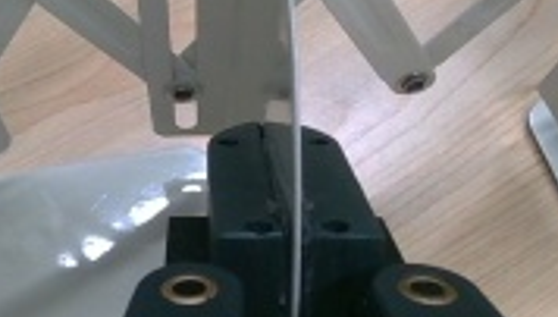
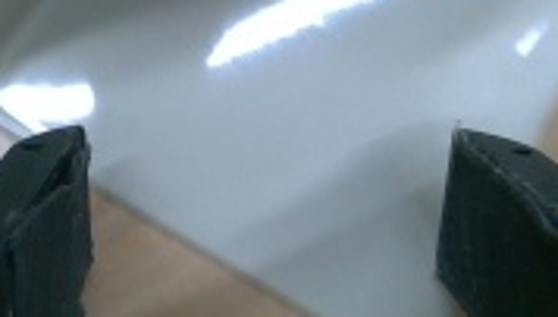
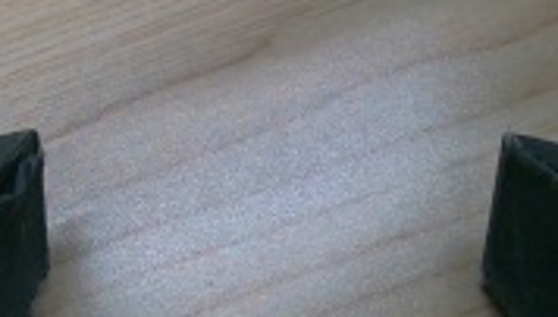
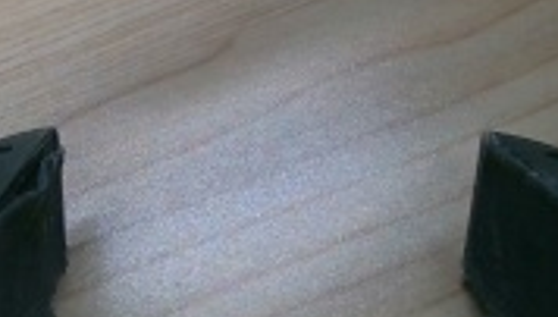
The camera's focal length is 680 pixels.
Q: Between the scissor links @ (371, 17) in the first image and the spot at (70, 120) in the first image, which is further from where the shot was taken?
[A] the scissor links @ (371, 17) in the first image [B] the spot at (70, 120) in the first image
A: B
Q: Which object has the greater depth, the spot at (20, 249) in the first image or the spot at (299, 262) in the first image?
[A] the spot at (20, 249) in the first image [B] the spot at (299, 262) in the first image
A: A
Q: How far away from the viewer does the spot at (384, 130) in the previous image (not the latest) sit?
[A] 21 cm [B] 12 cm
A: B
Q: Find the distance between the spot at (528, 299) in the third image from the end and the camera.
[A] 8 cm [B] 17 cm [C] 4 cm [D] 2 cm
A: A
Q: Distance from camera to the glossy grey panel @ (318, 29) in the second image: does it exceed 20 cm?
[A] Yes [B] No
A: B
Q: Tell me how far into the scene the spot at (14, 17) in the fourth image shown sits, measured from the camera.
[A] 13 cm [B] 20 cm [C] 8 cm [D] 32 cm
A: A
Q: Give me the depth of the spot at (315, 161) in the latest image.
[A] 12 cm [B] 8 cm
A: A
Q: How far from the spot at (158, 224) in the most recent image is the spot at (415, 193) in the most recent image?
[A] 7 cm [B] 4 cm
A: B
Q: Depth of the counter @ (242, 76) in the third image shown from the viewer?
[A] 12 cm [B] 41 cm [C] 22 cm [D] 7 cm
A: A
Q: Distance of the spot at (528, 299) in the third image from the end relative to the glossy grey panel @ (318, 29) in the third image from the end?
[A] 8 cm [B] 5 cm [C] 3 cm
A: B
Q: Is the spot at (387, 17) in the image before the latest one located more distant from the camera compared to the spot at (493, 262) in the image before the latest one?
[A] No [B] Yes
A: B
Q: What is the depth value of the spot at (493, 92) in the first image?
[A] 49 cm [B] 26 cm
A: B
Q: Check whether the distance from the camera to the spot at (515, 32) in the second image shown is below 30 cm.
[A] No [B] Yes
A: B
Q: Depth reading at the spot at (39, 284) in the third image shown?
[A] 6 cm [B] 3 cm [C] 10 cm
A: C
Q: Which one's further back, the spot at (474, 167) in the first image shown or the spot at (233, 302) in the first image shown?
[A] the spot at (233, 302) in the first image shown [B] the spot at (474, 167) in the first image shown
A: B
